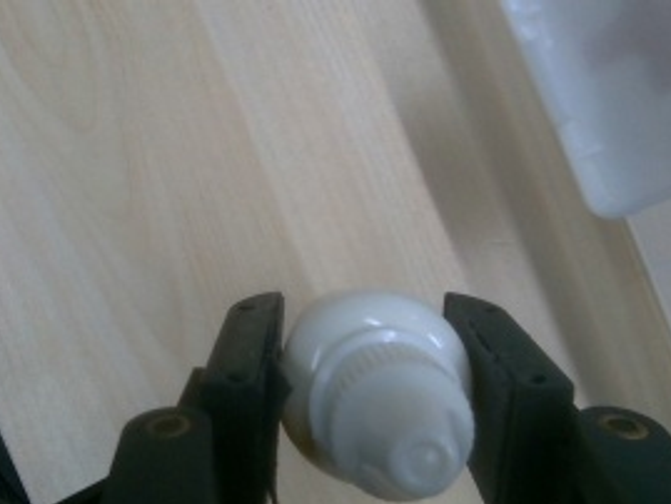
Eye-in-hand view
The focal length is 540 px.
> Planning a pinch grasp on the white tube at (x=375, y=385): how wide is it?
(A) 1.6 centimetres
(B) 1.0 centimetres
(C) 0.6 centimetres
(D) 2.7 centimetres
D
> Estimate how far from the lens the box at (x=669, y=103) is.
(A) 6.8 centimetres
(B) 10.9 centimetres
B
